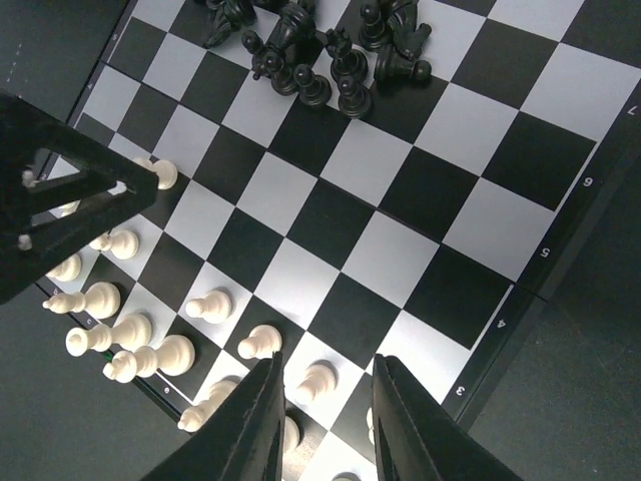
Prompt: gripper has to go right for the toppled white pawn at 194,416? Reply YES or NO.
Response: NO

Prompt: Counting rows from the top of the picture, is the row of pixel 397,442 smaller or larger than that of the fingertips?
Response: The row number is larger for pixel 397,442.

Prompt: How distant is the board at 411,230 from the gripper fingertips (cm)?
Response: 9.1 centimetres, roughly.

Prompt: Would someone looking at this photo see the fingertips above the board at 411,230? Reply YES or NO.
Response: NO.

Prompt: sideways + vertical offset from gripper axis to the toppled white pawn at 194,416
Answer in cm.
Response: The gripper should go 5.3 centimetres left and 6.0 centimetres down.

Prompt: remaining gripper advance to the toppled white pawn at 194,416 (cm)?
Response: Around 3.8 centimetres forward.

